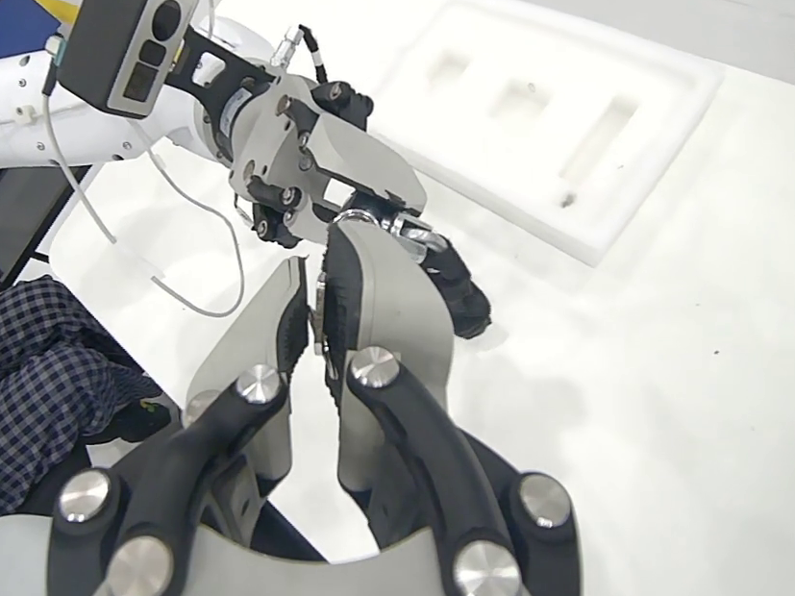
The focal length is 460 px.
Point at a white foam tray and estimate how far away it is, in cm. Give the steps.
Location: (555, 118)
Endpoints: (480, 204), (586, 20)
Span in pixels = √((586 - 480)² + (204 - 20)²) = 212 px
Real span ≈ 21.9 cm
Depth = focal length × real span / span in pixels = 460 × 21.9 / 212 = 47.5 cm
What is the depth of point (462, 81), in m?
0.490
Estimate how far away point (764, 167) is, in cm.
38.3
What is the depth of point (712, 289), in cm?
37.4
